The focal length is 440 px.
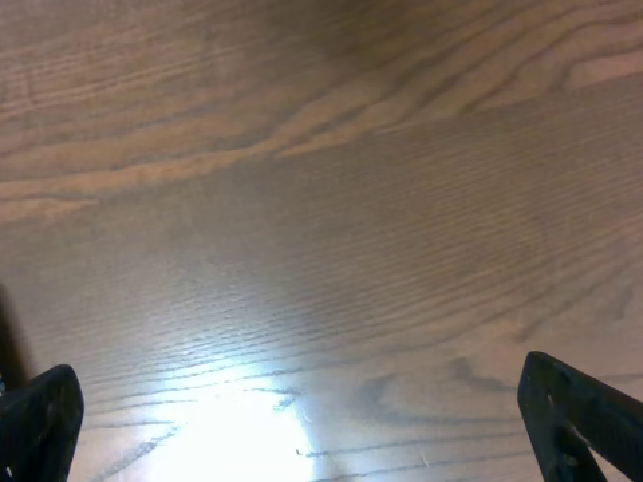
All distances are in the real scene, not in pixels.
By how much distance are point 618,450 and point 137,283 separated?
31.3 centimetres

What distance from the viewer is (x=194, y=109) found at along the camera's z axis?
0.319 meters

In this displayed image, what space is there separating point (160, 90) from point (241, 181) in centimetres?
9.2

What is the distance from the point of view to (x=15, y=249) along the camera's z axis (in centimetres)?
31.5

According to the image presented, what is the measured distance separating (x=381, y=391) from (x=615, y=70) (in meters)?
0.300

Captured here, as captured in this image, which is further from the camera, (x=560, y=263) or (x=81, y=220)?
(x=560, y=263)

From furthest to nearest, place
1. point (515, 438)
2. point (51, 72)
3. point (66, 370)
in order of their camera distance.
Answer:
point (515, 438) → point (51, 72) → point (66, 370)

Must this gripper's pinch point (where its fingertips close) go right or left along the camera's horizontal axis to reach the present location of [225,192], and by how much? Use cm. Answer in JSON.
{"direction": "left", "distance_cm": 6.5}

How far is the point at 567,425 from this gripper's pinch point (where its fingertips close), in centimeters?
5.4

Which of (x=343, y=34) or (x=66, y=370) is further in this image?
(x=343, y=34)

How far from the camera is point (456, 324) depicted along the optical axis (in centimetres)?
34.0

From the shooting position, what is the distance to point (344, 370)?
336mm

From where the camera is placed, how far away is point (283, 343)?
1.089 ft

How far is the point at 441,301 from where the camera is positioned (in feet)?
1.110

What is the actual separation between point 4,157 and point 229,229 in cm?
18.0

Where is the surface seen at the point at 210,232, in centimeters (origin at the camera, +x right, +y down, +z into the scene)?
(-8.4, -0.7, 32.4)

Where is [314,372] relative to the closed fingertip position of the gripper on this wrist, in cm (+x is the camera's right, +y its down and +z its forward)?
(0.1, 6.7, 24.0)

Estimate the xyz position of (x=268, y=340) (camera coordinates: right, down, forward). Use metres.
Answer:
(-0.041, 0.076, 0.331)

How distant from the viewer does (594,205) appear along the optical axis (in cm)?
34.3

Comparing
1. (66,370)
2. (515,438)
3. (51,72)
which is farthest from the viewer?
(515,438)

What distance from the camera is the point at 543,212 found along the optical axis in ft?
1.116

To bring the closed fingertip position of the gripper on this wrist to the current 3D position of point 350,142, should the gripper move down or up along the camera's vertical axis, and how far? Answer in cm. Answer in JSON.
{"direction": "up", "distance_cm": 10.8}

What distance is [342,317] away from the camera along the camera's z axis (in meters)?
0.334

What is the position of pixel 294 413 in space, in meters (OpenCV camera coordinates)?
(-0.022, 0.133, 0.335)

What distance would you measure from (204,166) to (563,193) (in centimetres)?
27.2

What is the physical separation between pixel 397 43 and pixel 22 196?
12.03 inches
